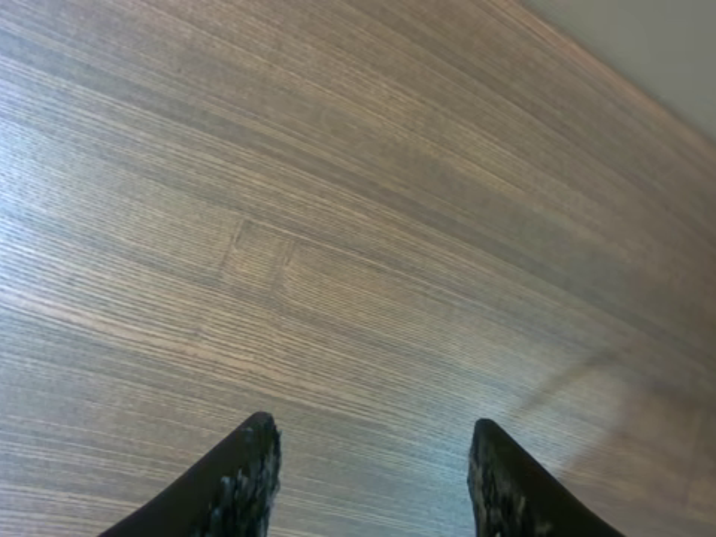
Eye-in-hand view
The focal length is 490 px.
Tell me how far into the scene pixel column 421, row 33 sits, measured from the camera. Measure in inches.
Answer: 15.2 in
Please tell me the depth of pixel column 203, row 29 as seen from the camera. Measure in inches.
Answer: 12.9 in
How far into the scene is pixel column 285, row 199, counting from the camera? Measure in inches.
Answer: 13.2 in
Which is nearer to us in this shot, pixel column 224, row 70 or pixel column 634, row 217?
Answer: Pixel column 224, row 70
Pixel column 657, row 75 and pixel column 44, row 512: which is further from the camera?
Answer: Pixel column 657, row 75
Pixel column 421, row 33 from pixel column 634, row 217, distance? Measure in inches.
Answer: 10.5 in
